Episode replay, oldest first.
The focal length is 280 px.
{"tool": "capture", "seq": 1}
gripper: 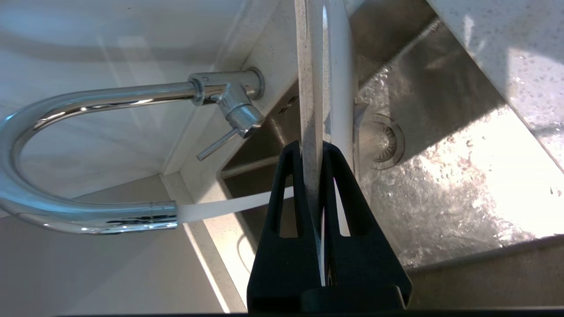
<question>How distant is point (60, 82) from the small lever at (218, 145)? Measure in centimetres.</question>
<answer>Around 28.1 cm.</answer>
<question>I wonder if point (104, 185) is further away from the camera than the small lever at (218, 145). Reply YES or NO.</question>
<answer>YES.</answer>
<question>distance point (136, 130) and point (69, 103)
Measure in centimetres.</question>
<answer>Around 25.2 cm.</answer>
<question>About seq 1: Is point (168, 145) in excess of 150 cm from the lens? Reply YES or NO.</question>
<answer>NO.</answer>
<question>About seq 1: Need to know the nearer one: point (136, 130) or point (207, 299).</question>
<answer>Point (136, 130).</answer>
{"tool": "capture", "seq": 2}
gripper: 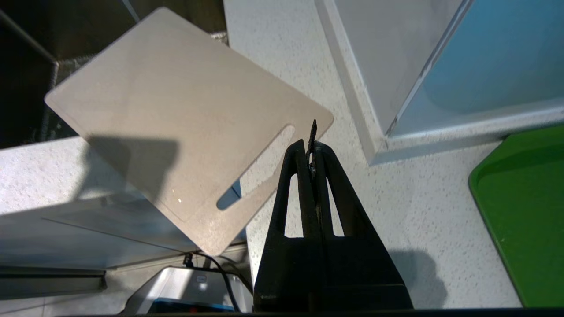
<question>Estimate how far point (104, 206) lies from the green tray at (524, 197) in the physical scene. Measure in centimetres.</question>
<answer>Around 58.6 cm.</answer>
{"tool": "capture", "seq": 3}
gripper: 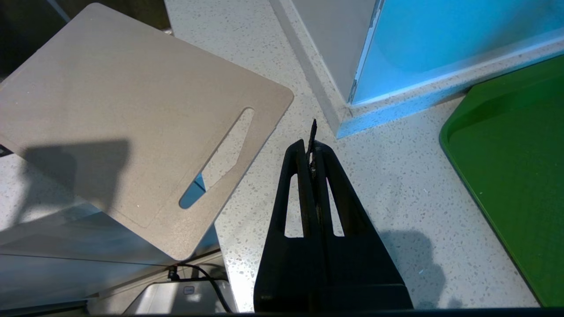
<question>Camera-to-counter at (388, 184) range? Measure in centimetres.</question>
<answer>Around 34.1 cm.</answer>
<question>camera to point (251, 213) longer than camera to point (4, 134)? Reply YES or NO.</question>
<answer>NO.</answer>
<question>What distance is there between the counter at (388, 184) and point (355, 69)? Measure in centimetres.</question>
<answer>Around 15.2 cm.</answer>
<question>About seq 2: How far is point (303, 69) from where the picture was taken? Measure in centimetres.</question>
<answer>Around 45.8 cm.</answer>
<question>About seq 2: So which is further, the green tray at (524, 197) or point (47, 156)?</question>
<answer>Point (47, 156).</answer>
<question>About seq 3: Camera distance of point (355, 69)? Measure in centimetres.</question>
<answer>Around 26.1 cm.</answer>
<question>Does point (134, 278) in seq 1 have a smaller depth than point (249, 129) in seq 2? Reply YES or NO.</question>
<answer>NO.</answer>
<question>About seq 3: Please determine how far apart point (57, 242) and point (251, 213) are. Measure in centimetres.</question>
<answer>Around 33.9 cm.</answer>
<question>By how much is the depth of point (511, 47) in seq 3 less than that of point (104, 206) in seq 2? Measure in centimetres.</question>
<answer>10.6 cm.</answer>
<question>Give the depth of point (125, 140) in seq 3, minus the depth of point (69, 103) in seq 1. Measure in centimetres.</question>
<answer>9.8 cm.</answer>
